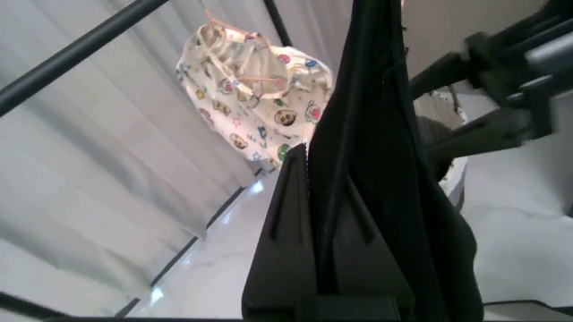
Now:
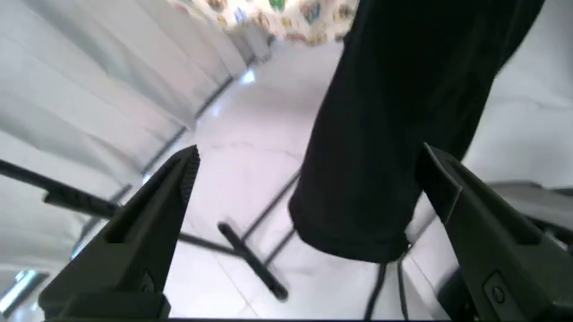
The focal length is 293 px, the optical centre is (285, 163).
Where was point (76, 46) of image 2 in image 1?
[108, 173]
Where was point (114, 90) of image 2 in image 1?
[134, 207]
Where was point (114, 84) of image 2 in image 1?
[135, 201]
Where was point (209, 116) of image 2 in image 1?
[219, 224]
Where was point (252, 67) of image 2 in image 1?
[260, 178]
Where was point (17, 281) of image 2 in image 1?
out of view
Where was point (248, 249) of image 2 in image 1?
out of view
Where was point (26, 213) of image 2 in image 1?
out of view
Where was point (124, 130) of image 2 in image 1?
[139, 242]
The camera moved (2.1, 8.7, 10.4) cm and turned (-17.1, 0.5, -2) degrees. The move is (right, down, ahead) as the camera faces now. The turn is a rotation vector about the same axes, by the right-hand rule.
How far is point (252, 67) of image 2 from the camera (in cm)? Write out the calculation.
Match in image 1: (260, 178)
Lens distortion: small
With the camera's turn undone = (260, 178) rotated by (17.1, -0.5, 2) degrees = (258, 88)
Disparity in y = 88 - 67 = 21 px
Pixels from centre = 88 - 163 = -75 px
Depth = (focal length * move down - pixels from centre * move ahead) / disparity = (293 * 8.7 - (-75) * 10.4) / 21 = (2549.1 - (-780)) / 21 = 3329.1 / 21 = 158.5 cm
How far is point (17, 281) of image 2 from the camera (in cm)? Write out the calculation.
Match in image 1: out of view, so can't triangulate
Depth by eye ~ 139.5 cm
